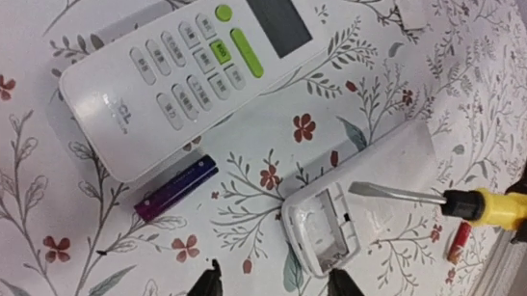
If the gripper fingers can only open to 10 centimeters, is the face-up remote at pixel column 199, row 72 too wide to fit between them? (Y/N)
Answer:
N.
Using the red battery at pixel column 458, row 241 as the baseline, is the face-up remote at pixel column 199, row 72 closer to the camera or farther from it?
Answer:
Closer.
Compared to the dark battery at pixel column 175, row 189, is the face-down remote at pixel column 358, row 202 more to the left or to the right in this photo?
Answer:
Right.
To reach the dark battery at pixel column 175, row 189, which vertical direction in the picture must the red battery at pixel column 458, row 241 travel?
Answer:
Up.
